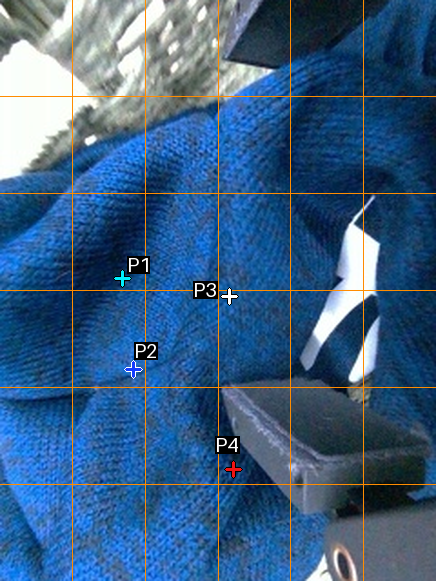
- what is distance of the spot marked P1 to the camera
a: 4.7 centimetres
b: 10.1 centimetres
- b
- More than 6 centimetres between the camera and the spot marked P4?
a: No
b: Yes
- b
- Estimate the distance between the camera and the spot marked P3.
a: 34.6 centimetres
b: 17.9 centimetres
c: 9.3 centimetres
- c
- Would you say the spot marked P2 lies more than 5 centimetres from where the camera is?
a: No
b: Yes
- b
